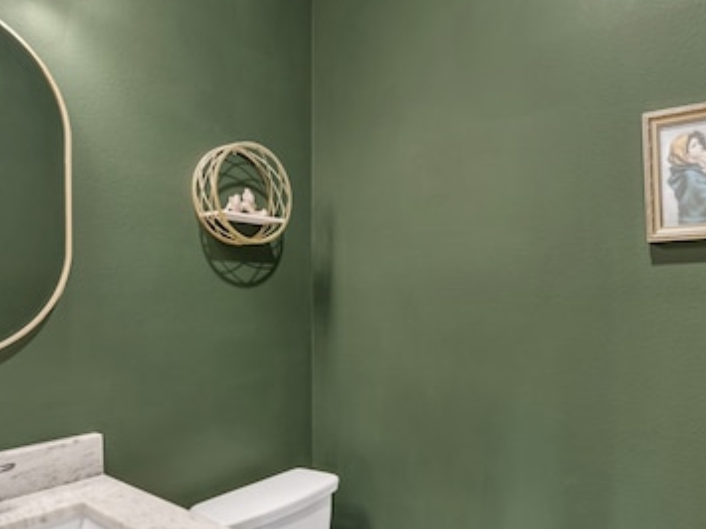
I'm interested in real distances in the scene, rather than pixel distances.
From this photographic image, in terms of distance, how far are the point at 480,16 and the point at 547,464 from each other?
4.26ft

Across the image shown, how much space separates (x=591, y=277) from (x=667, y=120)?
41cm

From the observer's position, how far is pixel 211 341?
166 cm

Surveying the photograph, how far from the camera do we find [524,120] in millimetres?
1515

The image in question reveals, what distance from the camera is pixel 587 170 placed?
4.58ft

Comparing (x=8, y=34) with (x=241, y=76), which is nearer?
(x=8, y=34)

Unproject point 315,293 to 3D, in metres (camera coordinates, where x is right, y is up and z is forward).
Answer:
(-0.13, -0.11, 1.97)

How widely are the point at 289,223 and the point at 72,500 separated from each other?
40.6 inches

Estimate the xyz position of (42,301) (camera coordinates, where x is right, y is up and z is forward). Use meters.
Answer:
(-0.71, -0.09, 1.34)

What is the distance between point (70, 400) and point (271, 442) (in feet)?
2.13

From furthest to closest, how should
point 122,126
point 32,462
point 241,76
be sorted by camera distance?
point 241,76 > point 122,126 > point 32,462

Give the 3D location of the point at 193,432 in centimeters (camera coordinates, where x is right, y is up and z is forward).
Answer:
(-45, -49, 159)

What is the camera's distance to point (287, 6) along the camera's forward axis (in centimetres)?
196

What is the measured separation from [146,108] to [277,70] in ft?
1.70

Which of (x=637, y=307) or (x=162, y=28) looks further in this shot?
(x=162, y=28)

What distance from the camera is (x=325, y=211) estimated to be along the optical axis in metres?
1.97

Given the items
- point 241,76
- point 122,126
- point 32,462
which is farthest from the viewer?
point 241,76

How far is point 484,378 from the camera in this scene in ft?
5.13

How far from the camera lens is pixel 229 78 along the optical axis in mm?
1757

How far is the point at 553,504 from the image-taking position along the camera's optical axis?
1.41 m

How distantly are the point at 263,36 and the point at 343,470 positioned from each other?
4.86 ft

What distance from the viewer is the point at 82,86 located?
56.7 inches
